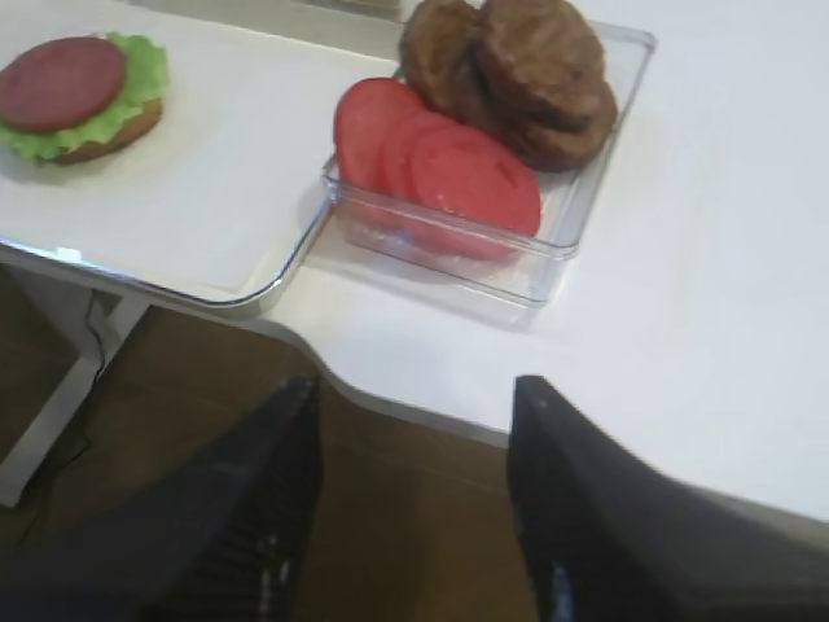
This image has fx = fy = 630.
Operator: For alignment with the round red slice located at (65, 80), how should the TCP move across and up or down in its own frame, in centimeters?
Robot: The gripper should go 21.5 centimeters left and 4.4 centimeters up.
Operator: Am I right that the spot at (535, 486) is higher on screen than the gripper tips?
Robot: No.
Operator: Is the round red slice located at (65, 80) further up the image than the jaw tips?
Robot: Yes.
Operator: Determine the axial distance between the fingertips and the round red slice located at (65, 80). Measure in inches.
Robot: Close to 12.2 inches.
